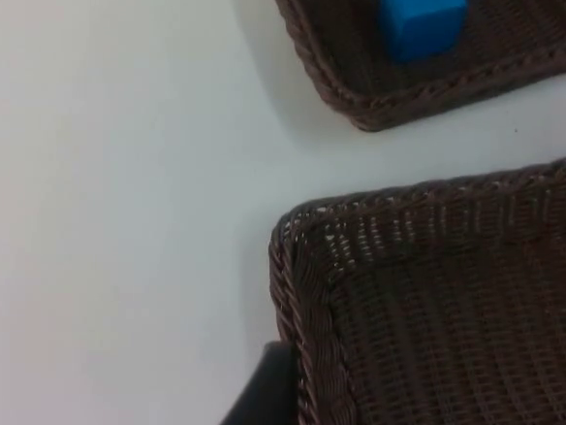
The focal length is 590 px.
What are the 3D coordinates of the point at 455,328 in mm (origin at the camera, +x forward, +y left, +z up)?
(391, -113, -76)

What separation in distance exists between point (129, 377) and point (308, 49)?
255mm

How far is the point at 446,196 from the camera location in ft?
1.245

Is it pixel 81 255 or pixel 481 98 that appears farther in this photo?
pixel 481 98

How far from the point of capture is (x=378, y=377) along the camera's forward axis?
377mm

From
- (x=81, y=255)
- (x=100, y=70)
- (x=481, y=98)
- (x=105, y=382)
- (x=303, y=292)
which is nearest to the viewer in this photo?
(x=303, y=292)

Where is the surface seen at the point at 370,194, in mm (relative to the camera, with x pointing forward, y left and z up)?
(379, -56, 11)

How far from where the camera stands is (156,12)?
1.757 feet

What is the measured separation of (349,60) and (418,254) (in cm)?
17.5

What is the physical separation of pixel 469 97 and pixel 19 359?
0.374 meters

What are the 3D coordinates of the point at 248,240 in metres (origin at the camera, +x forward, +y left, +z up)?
(0.436, 0.025, -0.020)

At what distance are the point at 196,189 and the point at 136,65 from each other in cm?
13.3

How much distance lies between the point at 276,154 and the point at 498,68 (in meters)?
0.172

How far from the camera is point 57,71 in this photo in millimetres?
509

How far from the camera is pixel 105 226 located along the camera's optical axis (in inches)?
17.48

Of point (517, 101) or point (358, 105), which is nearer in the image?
point (358, 105)

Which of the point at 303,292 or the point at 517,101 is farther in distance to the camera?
the point at 517,101

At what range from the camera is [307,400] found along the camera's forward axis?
0.325m

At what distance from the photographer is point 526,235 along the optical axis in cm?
41.2

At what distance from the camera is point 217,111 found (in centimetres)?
48.7

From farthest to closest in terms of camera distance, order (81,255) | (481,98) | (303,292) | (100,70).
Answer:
(100,70) > (481,98) > (81,255) > (303,292)

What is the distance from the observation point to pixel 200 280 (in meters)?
0.423

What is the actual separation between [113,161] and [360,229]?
20.6cm
